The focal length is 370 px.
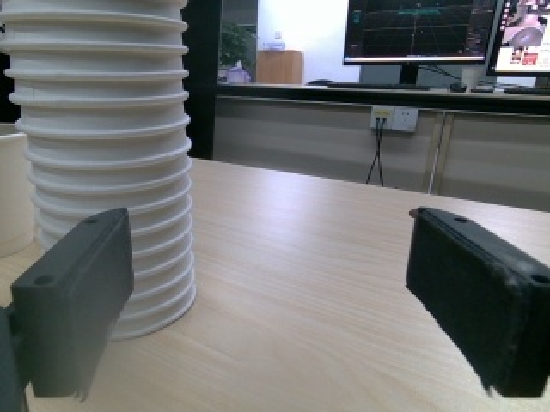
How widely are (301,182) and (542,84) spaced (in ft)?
5.035

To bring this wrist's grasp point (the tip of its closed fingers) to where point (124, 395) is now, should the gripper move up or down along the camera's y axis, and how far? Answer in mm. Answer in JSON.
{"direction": "down", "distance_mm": 78}

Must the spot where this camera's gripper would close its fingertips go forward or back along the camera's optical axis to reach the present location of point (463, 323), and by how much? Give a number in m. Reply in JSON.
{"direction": "back", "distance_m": 0.029}

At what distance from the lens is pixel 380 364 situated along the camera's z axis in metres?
0.191

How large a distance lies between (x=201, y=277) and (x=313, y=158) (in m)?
1.488

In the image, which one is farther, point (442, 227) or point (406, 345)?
point (406, 345)

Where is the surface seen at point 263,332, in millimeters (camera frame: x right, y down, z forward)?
(-7, 70, 208)

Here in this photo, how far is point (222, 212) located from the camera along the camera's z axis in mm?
391

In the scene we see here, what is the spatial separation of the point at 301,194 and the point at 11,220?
30.4 cm

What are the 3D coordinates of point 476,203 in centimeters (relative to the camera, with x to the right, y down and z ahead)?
(23.9, -0.3, 46.9)

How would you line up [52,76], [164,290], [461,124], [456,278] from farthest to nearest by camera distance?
1. [461,124]
2. [164,290]
3. [52,76]
4. [456,278]

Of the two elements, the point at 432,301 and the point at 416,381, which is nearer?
the point at 432,301

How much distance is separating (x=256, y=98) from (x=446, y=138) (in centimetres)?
80.5

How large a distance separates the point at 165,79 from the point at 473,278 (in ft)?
0.480

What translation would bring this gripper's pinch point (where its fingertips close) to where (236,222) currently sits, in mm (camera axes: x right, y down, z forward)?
(-36, 10, 252)

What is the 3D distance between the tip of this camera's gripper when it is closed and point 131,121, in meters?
0.092

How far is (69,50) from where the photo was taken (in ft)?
0.469

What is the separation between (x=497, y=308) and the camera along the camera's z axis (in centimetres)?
7.3

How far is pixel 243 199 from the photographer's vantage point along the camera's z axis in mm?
431

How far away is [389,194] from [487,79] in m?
1.451

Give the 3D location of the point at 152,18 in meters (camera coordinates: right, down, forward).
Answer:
(-0.052, -0.080, 0.154)

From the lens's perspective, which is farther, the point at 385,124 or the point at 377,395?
the point at 385,124

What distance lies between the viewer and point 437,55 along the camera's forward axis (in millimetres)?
1682

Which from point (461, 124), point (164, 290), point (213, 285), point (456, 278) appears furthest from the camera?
point (461, 124)

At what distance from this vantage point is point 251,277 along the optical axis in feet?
0.872

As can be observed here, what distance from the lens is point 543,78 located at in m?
1.547

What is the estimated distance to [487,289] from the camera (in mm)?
76
